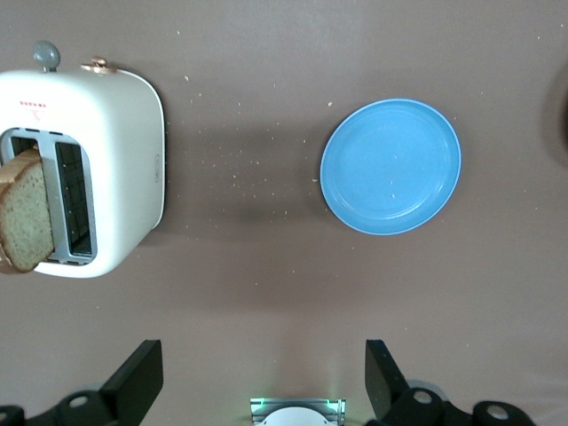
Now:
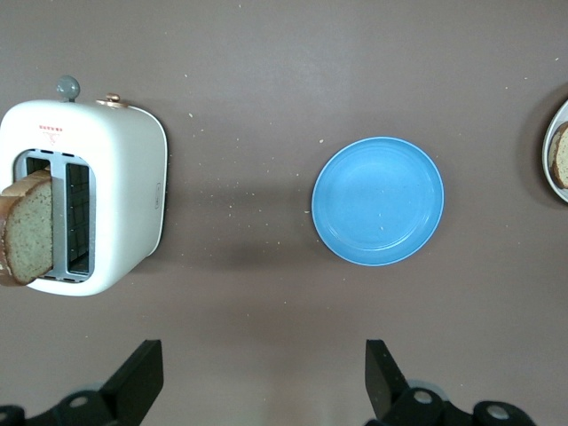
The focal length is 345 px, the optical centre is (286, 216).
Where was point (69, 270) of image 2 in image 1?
[72, 252]
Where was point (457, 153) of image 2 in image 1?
[477, 113]
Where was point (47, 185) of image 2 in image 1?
[37, 166]
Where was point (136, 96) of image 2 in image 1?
[125, 57]
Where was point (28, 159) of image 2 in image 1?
[13, 138]
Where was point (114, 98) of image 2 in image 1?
[101, 63]
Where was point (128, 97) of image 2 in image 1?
[116, 59]
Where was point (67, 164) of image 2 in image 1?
[57, 143]
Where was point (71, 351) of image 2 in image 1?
[84, 321]
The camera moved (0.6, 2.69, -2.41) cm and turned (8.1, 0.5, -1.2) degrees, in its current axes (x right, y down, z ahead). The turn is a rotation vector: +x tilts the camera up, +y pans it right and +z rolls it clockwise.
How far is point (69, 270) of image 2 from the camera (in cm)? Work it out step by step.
In image 1: (72, 252)
Lens distortion: small
Without the rotation = (72, 252) rotated by (-8.1, -0.5, 1.2) degrees = (61, 298)
Parallax in y = 298 − 270 = 28 px
Pixels from centre = 298 − 216 = 82 px
Depth = (focal length × move down − pixels from centre × move ahead) / parallax = (345 × 2.69 − 82 × (-2.41)) / 28 = (928.05 − (-197.62)) / 28 = 1125.67 / 28 = 40.2 cm
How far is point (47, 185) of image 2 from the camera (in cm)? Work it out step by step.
In image 1: (37, 166)
Lens distortion: small
Without the rotation = (37, 166) rotated by (-8.1, -0.5, 1.2) degrees = (36, 210)
Parallax in y = 210 − 185 = 25 px
Pixels from centre = 210 − 216 = -6 px
Depth = (focal length × move down − pixels from centre × move ahead) / parallax = (345 × 2.69 − (-6) × (-2.41)) / 25 = (928.05 − 14.46) / 25 = 913.59 / 25 = 36.5 cm
